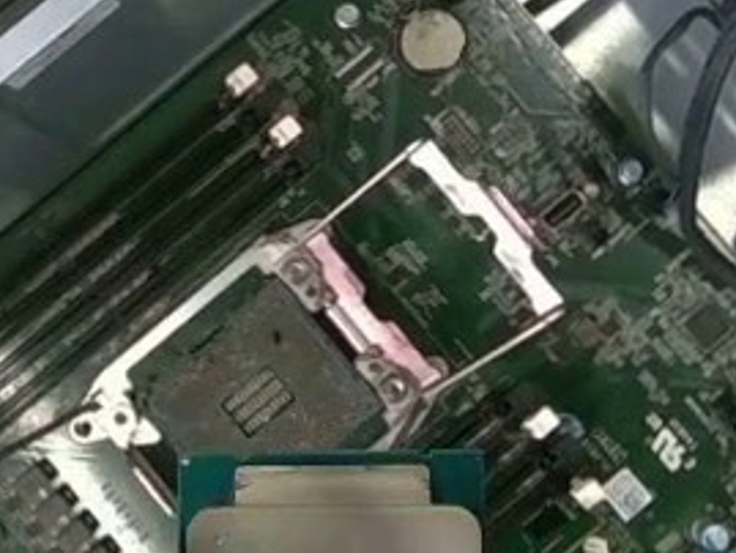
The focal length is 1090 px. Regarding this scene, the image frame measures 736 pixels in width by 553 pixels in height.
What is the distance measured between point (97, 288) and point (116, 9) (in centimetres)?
11.9

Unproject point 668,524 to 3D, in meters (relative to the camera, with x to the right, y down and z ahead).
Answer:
(0.091, 0.075, 0.347)

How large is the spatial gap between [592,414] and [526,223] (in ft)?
0.204

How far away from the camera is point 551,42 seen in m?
0.344

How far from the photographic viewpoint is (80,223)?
33.2 centimetres

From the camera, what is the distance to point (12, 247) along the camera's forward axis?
13.01 inches

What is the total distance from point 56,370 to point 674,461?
192mm

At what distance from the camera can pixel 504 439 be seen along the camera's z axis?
339 mm

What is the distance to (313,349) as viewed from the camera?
1.100ft

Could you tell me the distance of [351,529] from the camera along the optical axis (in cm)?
16.0

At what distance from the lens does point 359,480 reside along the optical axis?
165 millimetres

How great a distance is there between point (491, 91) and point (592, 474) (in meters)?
0.122

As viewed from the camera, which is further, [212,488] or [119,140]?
[119,140]

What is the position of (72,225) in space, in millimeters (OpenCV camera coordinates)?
(-92, -16, 332)

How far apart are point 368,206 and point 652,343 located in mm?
97

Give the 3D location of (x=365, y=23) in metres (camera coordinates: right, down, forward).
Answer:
(-0.001, -0.080, 0.340)

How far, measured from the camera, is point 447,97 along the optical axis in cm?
34.1

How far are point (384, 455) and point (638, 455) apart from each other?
0.195 metres

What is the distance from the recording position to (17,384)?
332mm

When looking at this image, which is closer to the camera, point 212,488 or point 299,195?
point 212,488
